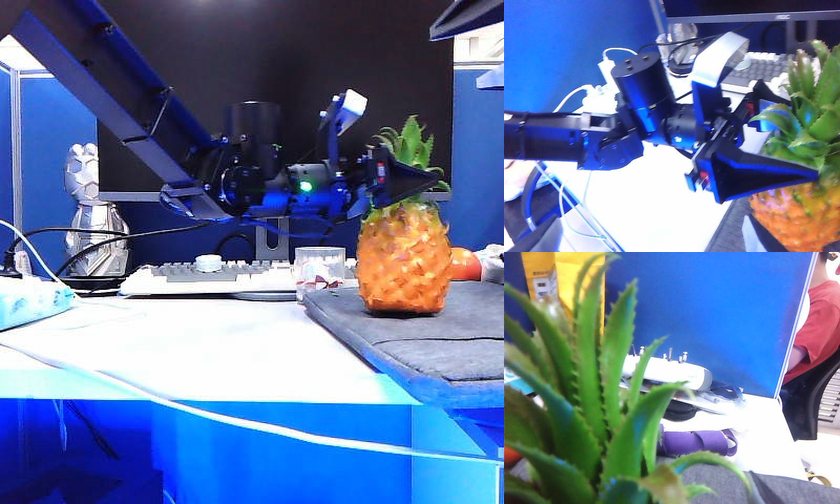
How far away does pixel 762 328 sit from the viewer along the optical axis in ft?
1.856

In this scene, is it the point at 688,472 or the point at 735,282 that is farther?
the point at 735,282

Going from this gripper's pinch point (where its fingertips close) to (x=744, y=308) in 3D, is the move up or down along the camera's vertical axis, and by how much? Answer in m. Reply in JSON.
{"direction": "up", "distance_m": 0.201}

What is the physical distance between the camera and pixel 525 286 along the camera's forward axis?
21.19 inches

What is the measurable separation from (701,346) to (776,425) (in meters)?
0.264

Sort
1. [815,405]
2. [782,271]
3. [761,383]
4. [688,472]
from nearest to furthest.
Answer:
[688,472]
[782,271]
[761,383]
[815,405]

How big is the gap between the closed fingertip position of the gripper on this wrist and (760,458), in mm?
313

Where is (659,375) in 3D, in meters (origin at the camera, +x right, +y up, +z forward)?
(-0.029, 0.005, 0.404)

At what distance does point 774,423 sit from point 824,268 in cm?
77.8

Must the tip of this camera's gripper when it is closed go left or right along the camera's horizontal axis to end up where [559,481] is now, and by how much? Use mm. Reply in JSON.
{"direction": "left", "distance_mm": 26}

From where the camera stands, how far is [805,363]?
951 millimetres

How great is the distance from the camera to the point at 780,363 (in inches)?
22.90

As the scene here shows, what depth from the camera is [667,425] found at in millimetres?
403

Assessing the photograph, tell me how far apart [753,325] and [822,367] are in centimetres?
58.3

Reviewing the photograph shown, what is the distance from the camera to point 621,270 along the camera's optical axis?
23.15 inches

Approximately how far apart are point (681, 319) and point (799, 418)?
0.819 m

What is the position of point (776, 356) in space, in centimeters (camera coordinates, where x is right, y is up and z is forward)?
(24.3, 5.3, 57.9)

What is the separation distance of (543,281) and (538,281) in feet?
0.044

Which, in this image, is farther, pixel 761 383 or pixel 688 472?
pixel 761 383

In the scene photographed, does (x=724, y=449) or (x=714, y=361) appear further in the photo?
(x=714, y=361)

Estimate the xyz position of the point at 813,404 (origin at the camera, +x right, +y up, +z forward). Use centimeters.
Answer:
(59.2, -11.2, 103.6)

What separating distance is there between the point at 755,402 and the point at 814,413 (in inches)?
26.80

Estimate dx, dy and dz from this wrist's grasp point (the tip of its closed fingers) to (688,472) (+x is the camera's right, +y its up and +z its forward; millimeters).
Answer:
(24, -80, 203)

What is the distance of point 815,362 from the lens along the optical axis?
0.941m

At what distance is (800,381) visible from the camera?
1044 millimetres

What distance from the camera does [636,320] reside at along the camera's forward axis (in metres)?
0.626

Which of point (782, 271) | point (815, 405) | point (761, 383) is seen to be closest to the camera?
point (782, 271)
